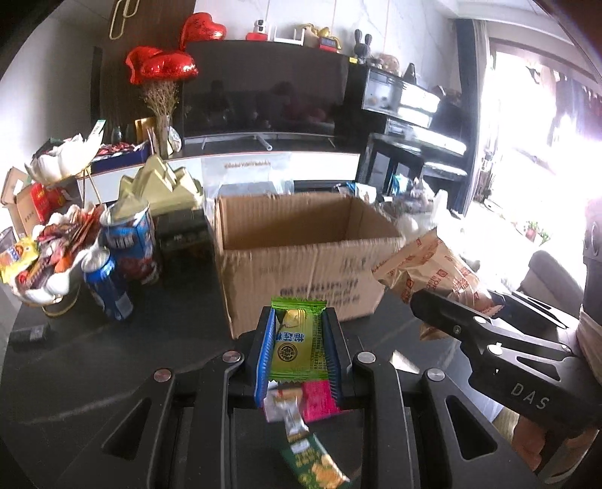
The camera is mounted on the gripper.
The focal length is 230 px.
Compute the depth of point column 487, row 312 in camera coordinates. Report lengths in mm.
118 mm
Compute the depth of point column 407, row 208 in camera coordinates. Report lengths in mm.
604 mm
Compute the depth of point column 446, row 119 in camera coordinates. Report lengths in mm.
1684 mm
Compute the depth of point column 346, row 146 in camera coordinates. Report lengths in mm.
1619 mm
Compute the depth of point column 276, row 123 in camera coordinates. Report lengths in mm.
1475 mm
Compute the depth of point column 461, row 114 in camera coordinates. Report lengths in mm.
1630 mm
